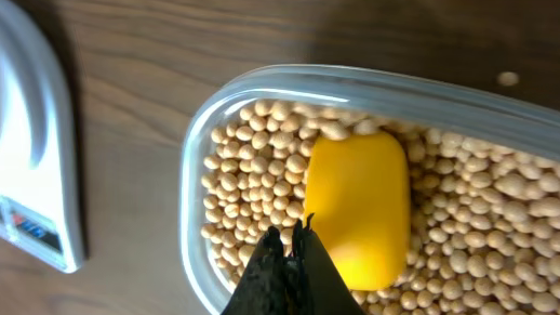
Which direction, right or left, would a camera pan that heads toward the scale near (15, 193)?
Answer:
Left
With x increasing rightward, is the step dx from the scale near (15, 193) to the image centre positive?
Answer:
Yes
